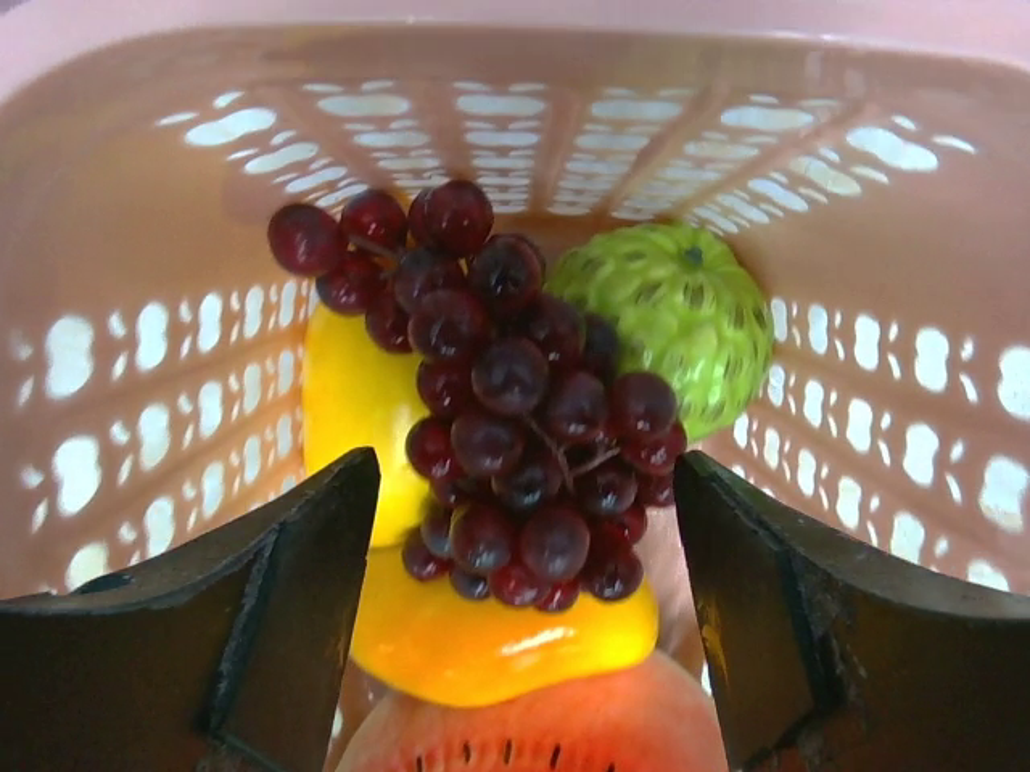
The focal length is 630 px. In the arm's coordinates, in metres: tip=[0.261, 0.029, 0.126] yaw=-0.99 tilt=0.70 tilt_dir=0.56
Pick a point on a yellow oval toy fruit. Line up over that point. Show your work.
Yellow oval toy fruit: at (441, 647)
Spot straight below the gripper: (526, 446)
Offset right in the picture ≈ -0.029 m
Offset up in the picture ≈ -0.081 m
Picture right, in the arm's axes = (cos(yaw), sin(yaw)) = (cos(-0.99), sin(-0.99)) = (0.549, -0.836)
Picture up, in the arm's axes = (-sin(yaw), cos(yaw)) = (0.836, 0.549)
Move = offset right × picture right + offset up × picture up = -0.029 × (0.549, -0.836) + (-0.081) × (0.836, 0.549) = (-0.084, -0.020) m
Target = tip + move = (0.261, 0.029) + (-0.084, -0.020) = (0.177, 0.009) m
Length of the move = √((-0.084)² + (-0.020)²) = 0.086 m
Lined up before moving (within 0.02 m)? 0.086 ≥ 0.02, so no
